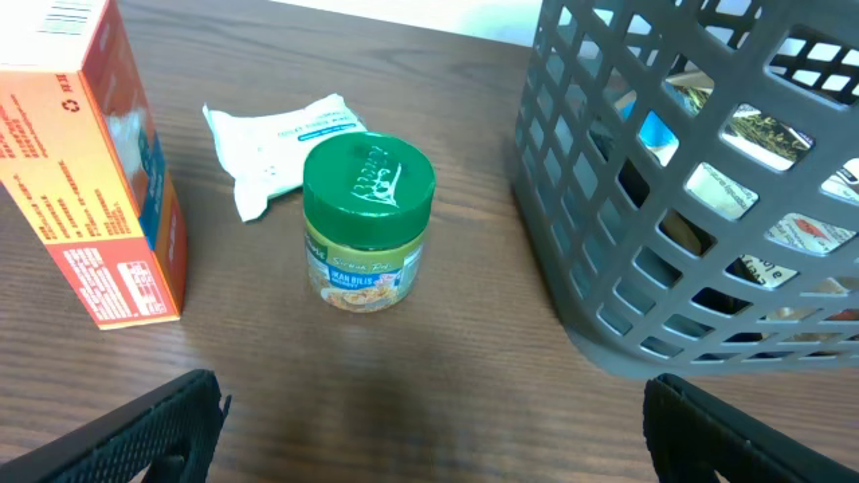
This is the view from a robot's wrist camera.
Moving the green-lidded jar horizontally to reach the orange box at pixel (85,176): right or left? Left
Which way along the image's horizontal axis does the orange box at pixel (85,176) need to go to meet the white wipes pack? Reply with left or right. Right
Is the green-lidded jar wider than a width of 0.13 m? Write 1 for yes and 0 for no. 0
If a person carried the orange box at pixel (85,176) to the white wipes pack, would they be moving it farther from the camera or closer to the camera? Farther
